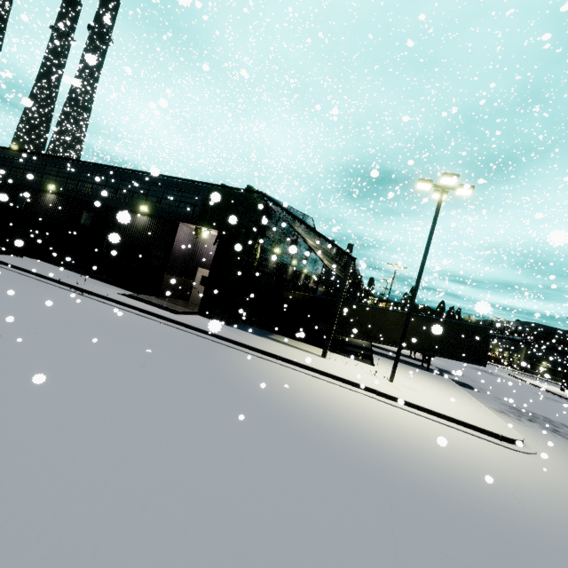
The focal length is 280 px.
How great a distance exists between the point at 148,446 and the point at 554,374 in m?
82.2

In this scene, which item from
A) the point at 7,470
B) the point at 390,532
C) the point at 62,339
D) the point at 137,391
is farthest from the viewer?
the point at 62,339

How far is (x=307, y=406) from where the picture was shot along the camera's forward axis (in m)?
8.23

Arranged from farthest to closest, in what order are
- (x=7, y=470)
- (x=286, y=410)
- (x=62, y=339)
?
(x=62, y=339) → (x=286, y=410) → (x=7, y=470)

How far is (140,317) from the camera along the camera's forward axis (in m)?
13.4

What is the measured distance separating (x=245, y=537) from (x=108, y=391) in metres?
4.14

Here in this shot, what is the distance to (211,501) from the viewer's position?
3885 millimetres

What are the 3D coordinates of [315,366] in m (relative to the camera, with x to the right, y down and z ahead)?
(1.36, 3.53, 12.22)

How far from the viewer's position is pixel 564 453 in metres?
11.0

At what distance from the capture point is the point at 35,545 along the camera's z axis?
2764 millimetres

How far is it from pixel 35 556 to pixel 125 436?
6.78 ft

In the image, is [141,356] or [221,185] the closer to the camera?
[141,356]

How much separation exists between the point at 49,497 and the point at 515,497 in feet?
29.1

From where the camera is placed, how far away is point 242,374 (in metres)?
9.48

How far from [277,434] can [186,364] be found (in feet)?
13.3

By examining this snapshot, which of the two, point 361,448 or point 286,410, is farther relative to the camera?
point 286,410

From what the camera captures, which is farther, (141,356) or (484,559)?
(141,356)

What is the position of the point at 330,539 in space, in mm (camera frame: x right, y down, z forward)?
(626, 3431, 3818)

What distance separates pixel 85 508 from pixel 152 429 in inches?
71.8

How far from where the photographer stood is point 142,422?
5227 millimetres

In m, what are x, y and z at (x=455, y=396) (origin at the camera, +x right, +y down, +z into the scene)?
(8.79, 5.75, 14.54)

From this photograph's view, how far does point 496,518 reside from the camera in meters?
5.38

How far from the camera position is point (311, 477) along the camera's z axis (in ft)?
16.5
